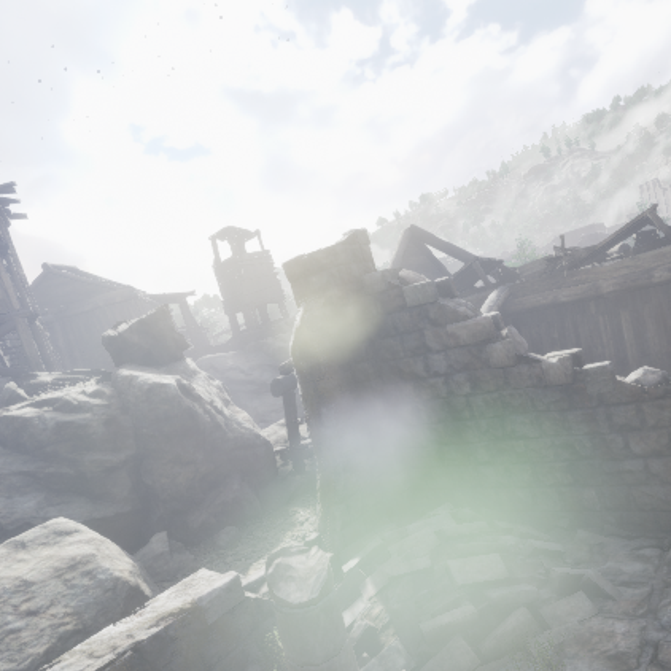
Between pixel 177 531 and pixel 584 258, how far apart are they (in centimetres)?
1281

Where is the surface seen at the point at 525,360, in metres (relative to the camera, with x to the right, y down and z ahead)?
(2.96, 0.41, 7.87)

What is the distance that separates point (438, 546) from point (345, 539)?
1.82m

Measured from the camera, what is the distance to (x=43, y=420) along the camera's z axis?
12.7 m

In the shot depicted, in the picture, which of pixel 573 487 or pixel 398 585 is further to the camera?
pixel 573 487

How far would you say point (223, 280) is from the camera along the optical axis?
42.0 metres

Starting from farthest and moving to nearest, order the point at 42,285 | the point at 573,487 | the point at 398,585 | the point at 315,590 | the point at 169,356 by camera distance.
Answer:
1. the point at 42,285
2. the point at 169,356
3. the point at 573,487
4. the point at 398,585
5. the point at 315,590

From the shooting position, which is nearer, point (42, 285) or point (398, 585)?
point (398, 585)

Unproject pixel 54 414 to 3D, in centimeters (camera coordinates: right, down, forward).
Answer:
(-714, 205, 1292)

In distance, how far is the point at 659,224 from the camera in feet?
41.5

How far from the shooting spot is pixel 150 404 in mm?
13027

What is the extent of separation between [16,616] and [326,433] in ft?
17.4

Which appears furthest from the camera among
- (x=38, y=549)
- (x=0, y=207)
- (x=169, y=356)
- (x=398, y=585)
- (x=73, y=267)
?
(x=73, y=267)

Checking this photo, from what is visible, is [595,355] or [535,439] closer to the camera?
[535,439]

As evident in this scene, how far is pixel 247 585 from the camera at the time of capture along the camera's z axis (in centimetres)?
722

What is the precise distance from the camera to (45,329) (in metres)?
25.0

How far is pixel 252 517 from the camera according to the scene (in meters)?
14.2

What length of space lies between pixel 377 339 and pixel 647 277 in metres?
7.22

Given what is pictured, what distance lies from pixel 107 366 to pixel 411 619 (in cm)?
3241

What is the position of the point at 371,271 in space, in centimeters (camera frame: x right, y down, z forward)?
(71, -122, 1009)

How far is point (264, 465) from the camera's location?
1526 cm

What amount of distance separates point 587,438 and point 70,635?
8.05 m

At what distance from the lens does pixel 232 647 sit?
20.8 ft
